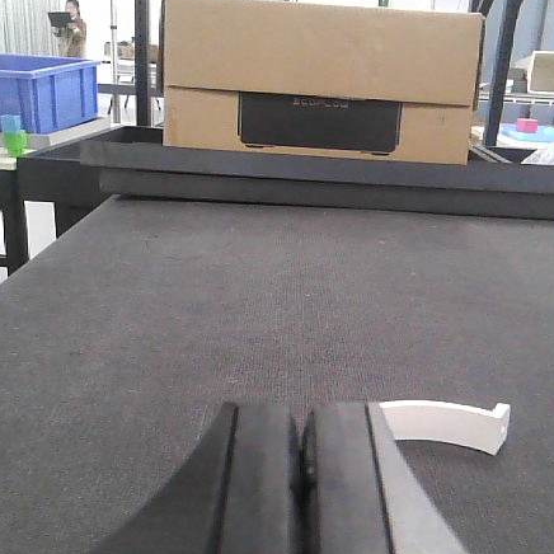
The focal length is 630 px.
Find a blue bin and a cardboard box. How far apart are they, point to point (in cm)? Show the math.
Blue bin: pixel (51, 90), depth ≈ 144.2 cm
Cardboard box: pixel (268, 76), depth ≈ 88.8 cm
Difference across the image ≈ 53.0 cm
Depth difference = 144.2 - 88.8 = 55.4 cm
Total distance = sqrt(difference across the image^2 + depth difference^2) = sqrt(53.0^2 + 55.4^2) = 76.7 cm
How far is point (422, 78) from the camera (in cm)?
89.5
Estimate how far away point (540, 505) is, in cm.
34.5
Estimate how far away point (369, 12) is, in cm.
90.7
